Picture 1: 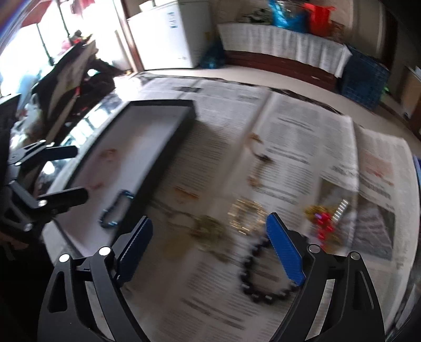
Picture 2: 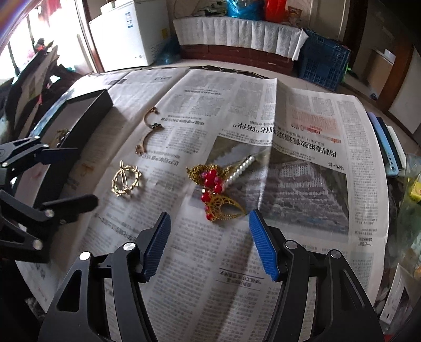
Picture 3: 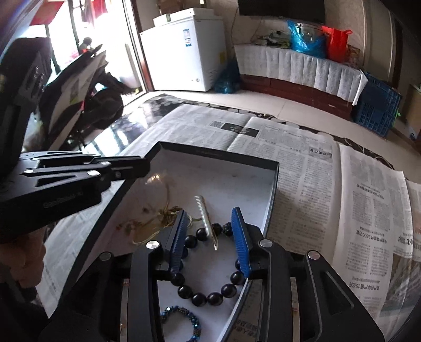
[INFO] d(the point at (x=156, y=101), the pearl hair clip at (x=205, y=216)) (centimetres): 41.5
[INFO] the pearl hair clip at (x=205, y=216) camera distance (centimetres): 17.6
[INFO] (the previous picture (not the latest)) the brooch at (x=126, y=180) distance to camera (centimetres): 17.0
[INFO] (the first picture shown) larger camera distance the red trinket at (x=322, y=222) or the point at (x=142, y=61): point at (x=142, y=61)
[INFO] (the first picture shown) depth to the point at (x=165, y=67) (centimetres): 157.6
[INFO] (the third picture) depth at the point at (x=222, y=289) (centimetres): 12.1
